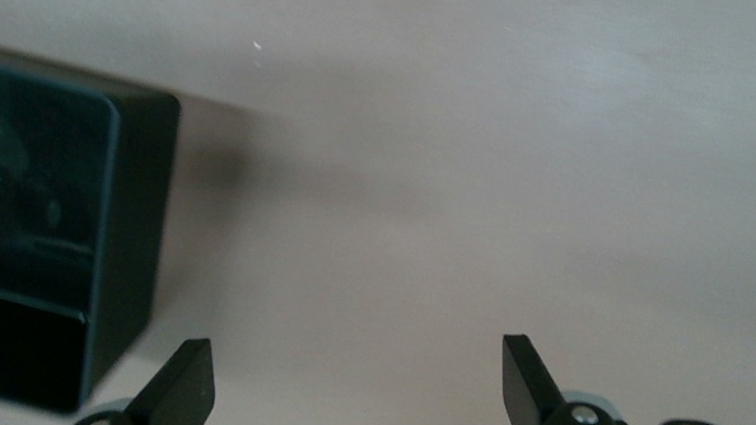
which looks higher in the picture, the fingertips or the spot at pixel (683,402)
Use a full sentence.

The fingertips are higher in the picture.

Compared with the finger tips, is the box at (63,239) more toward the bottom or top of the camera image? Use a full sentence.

The box at (63,239) is nearer the top of the camera image than the finger tips.

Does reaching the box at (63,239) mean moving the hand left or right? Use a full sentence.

Horizontally, the box at (63,239) is offset from the gripper to the left.

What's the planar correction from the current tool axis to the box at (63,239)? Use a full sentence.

In the gripper frame, pointing the fingers straight at the box at (63,239) calls for a shift of 25.5 cm to the left and 2.7 cm down.

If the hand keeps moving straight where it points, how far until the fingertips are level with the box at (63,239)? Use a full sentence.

Along the gripper's pointing direction, the box at (63,239) lies ahead of the fingertips by 23.5 cm.

